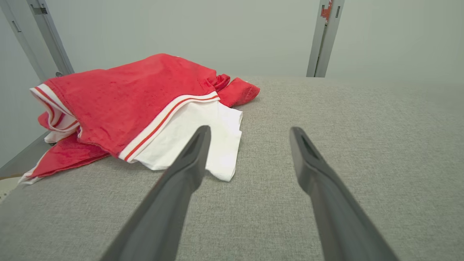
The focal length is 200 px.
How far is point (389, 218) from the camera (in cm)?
18.6
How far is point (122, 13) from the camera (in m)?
0.687
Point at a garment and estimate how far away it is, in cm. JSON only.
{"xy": [116, 104], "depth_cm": 24.2}
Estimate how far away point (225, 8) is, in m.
0.662
